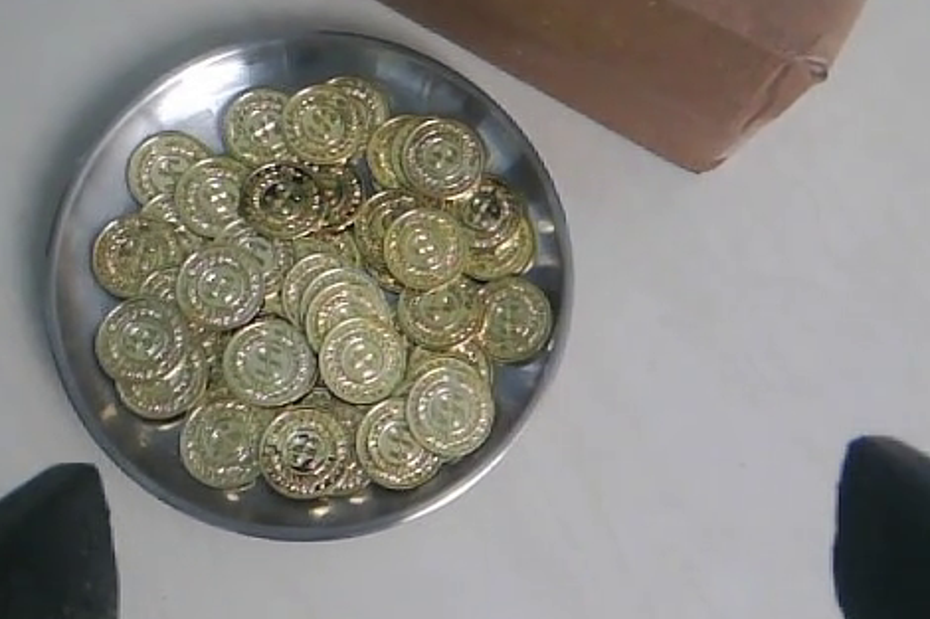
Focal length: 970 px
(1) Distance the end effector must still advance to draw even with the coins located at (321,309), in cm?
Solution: 25.2
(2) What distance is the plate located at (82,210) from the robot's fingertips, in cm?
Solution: 30.9
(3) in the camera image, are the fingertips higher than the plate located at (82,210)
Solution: no
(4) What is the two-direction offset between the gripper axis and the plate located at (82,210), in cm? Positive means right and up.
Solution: (-14.6, -4.6)
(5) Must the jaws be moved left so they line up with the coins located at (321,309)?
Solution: yes
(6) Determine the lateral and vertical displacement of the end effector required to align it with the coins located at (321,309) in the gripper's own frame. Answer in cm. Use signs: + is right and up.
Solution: (-5.2, -8.2)
